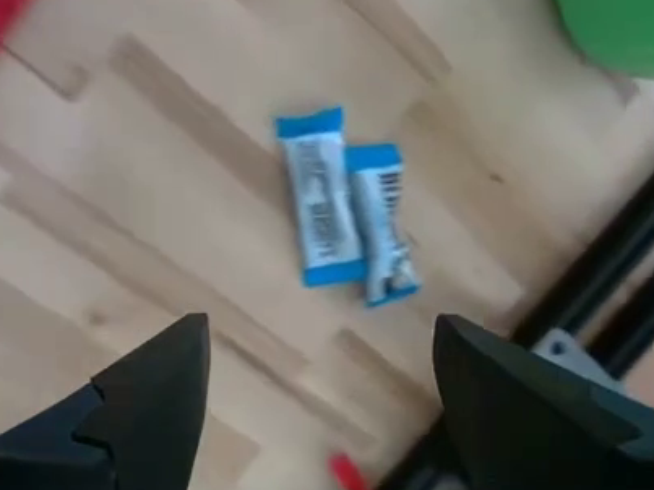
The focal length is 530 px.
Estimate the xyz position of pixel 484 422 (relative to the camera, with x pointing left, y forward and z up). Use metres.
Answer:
(-0.025, 0.087, -0.029)

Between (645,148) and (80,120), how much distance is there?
0.33 meters

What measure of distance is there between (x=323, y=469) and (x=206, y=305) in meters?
0.13

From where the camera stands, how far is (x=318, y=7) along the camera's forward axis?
26.2 cm

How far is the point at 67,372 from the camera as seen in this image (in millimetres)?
265

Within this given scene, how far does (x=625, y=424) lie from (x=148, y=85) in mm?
239

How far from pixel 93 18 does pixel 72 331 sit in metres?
0.15

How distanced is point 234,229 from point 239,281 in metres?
0.03

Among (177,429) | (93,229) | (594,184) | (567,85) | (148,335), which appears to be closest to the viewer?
(177,429)

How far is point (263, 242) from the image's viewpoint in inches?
11.08

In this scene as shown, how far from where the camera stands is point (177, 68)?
24.9cm

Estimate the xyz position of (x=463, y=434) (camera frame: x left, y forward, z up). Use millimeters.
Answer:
(-24, 94, -33)

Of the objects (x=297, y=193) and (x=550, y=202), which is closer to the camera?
(x=297, y=193)

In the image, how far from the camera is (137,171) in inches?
10.00

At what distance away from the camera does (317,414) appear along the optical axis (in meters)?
0.32

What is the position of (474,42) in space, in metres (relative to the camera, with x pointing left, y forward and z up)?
(-0.079, 0.291, 0.108)

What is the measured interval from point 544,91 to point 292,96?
147 millimetres

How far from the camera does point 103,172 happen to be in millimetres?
249

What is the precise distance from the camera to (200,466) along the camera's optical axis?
301mm

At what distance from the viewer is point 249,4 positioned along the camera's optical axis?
0.25m

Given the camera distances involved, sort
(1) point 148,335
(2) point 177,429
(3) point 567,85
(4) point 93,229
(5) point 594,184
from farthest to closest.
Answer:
1. (5) point 594,184
2. (3) point 567,85
3. (1) point 148,335
4. (4) point 93,229
5. (2) point 177,429

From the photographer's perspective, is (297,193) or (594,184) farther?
(594,184)

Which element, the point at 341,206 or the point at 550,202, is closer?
the point at 341,206
